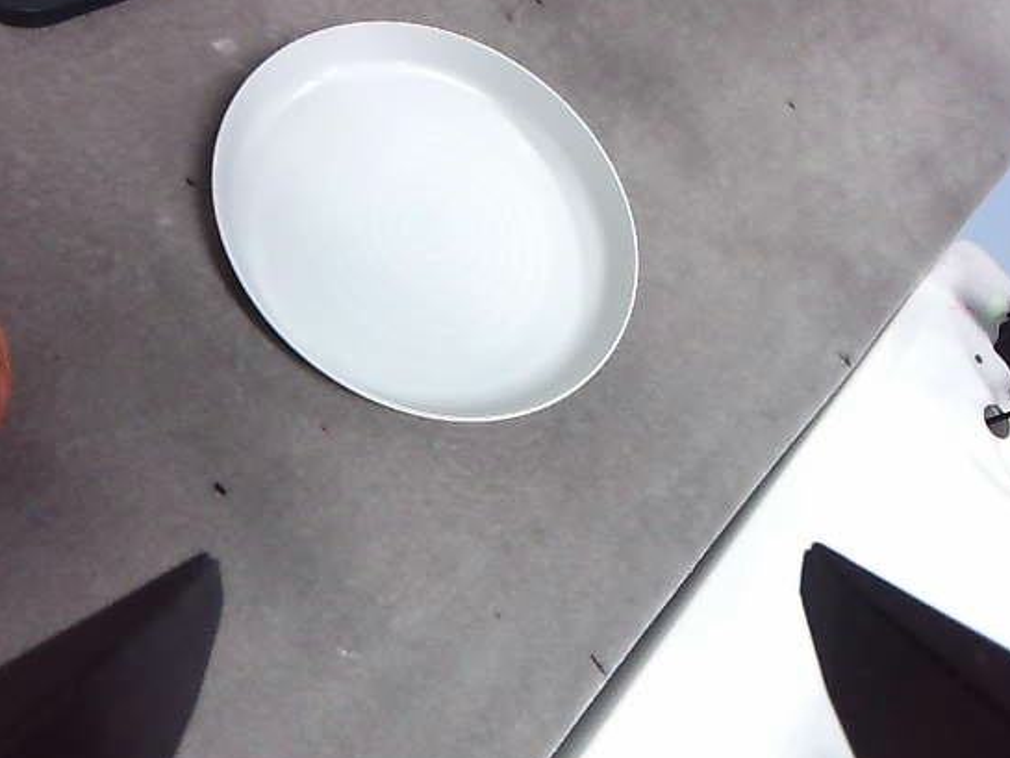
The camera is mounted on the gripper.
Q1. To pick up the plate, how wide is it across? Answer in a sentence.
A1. It measures about 18.6 cm.

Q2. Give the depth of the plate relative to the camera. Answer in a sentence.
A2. I'd estimate 36.5 cm.

